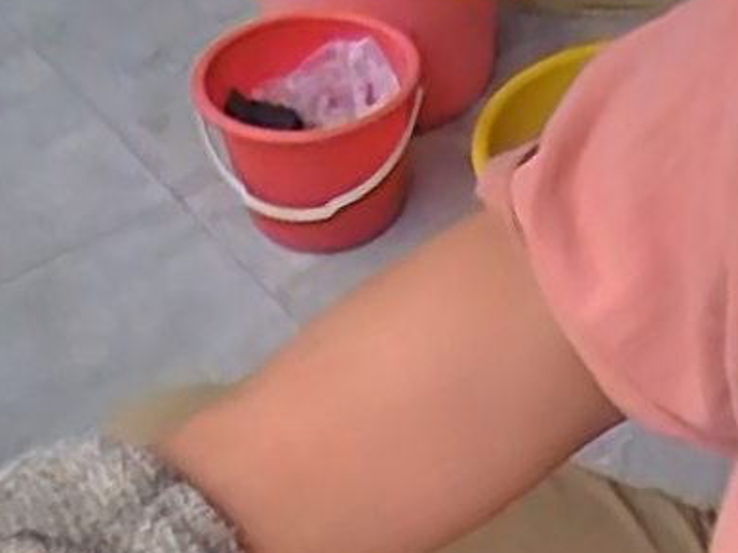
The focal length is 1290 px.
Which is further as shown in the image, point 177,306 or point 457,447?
point 177,306

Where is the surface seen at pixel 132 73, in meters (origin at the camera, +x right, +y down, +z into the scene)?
(-0.317, -0.274, 1.768)

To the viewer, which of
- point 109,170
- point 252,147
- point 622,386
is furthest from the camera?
point 109,170

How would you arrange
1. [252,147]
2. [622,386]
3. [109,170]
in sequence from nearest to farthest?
[622,386] < [252,147] < [109,170]

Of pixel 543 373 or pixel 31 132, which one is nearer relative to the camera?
pixel 543 373

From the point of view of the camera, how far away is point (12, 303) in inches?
56.26

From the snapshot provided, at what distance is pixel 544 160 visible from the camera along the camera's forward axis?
0.390 metres

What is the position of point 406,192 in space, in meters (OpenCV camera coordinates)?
(0.043, -0.096, 1.482)

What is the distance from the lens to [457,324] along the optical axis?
389mm

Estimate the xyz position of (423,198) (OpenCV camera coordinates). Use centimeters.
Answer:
(6.3, -9.1, 149.7)

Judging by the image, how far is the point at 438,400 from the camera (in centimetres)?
38.6

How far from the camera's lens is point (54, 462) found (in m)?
0.350

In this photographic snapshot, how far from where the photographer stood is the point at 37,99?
166.2 centimetres

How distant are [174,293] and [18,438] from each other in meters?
0.214

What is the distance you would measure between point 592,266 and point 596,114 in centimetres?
5.7

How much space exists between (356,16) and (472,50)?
0.193m

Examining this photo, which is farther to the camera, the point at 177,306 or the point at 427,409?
the point at 177,306

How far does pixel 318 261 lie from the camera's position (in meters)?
1.402

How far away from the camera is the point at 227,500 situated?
356mm

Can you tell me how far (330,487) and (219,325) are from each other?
1.006 meters

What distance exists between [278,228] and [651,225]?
107.4 cm

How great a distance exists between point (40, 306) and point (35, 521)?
1.123m

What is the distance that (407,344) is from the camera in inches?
15.06
